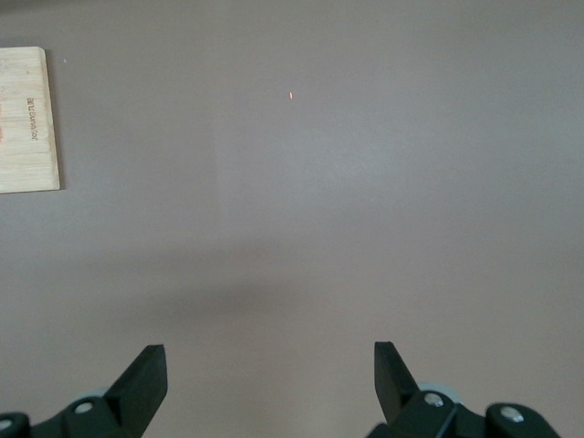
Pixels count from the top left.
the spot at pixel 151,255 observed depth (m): 0.624
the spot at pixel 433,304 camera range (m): 0.637
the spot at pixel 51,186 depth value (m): 0.598
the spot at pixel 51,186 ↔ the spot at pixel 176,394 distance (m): 0.429
